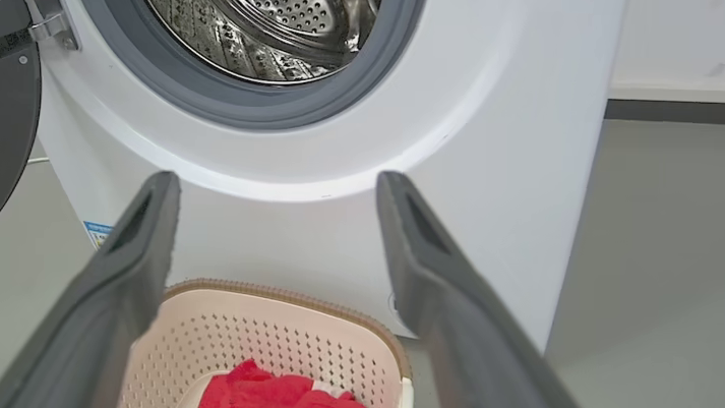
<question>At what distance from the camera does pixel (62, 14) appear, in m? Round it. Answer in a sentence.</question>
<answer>I'd estimate 0.47 m.</answer>
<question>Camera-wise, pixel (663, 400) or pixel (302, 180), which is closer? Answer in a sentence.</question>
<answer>Pixel (302, 180) is the nearer one.</answer>
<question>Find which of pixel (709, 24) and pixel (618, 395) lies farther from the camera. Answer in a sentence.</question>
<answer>I think pixel (709, 24).</answer>
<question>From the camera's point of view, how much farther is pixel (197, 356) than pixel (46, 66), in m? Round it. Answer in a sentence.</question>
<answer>The gap is 0.11 m.</answer>
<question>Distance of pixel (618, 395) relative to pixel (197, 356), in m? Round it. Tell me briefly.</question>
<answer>Looks like 0.49 m.</answer>
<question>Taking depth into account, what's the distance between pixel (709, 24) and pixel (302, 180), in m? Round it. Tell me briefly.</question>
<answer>About 0.78 m apart.</answer>
